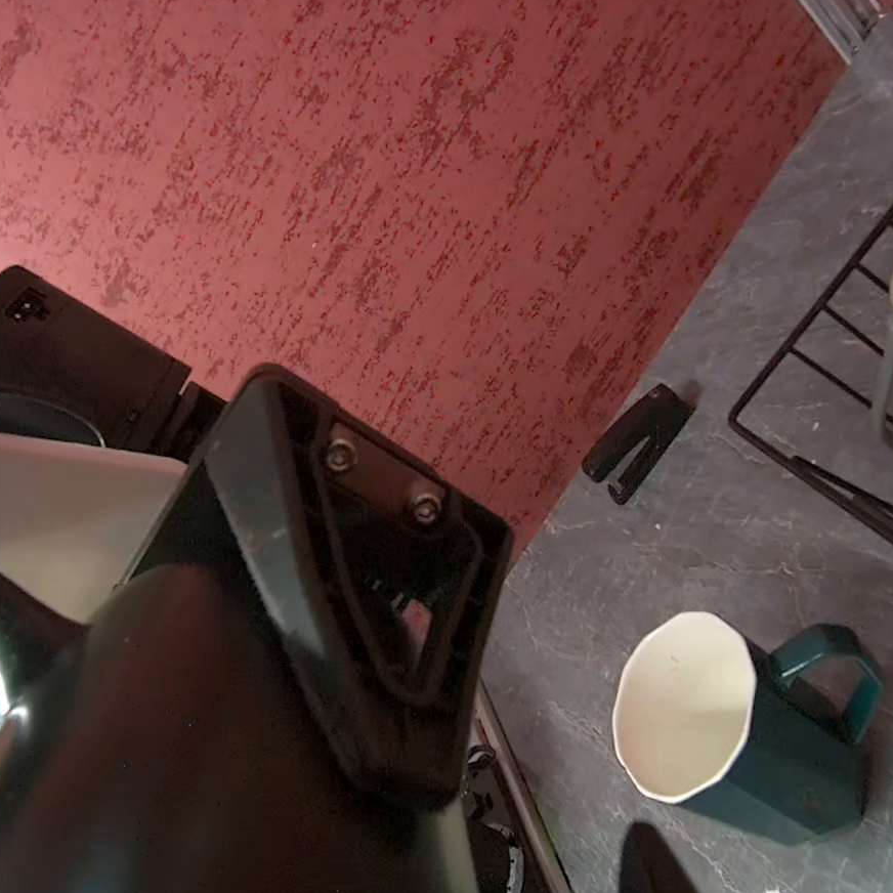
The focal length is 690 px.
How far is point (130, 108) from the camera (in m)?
0.57
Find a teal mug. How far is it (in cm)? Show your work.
Pixel: (708, 690)
Edges: (615, 704), (862, 741)
Apparent span = sqrt((862 - 615)**2 + (741 - 704)**2) = 250 px
True span ~ 11.8 cm
Depth = focal length * true span / apparent span = 690 * 11.8 / 250 = 32.6 cm
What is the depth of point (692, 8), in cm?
67.1
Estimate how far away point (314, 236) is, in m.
0.64
